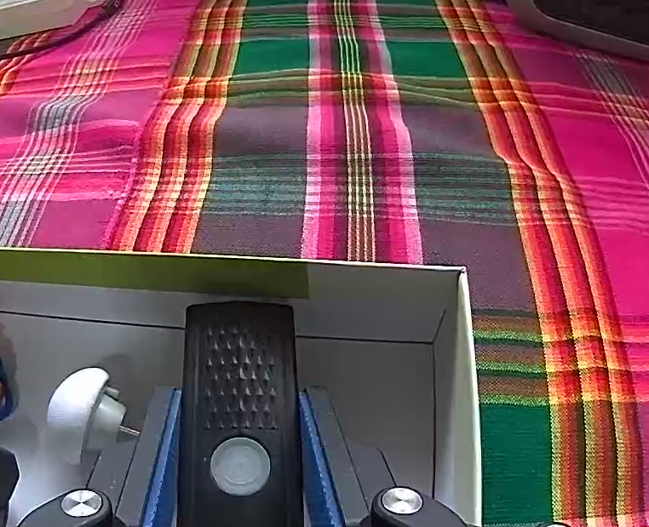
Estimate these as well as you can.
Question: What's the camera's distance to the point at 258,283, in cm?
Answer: 13 centimeters

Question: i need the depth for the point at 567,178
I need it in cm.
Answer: 19 centimeters

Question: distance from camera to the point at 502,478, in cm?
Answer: 13 centimeters

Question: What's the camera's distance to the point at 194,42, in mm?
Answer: 258 millimeters

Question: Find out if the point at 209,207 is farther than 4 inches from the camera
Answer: yep

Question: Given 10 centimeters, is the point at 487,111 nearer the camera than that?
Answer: nope

